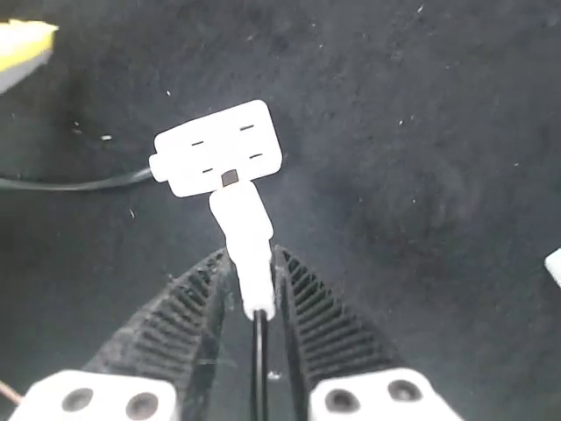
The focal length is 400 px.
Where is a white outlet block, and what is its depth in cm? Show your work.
Location: (234, 138)
Edge pixels: (153, 172), (275, 133)
Size in the image = √((275 − 153)² + (172 − 133)²) = 128 px
True size ≈ 5.5 cm
Depth = focal length × true size / size in the image = 400 × 5.5 / 128 = 17.2 cm
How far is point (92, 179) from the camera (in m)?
0.184
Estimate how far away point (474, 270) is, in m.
0.198
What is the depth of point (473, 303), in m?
0.203
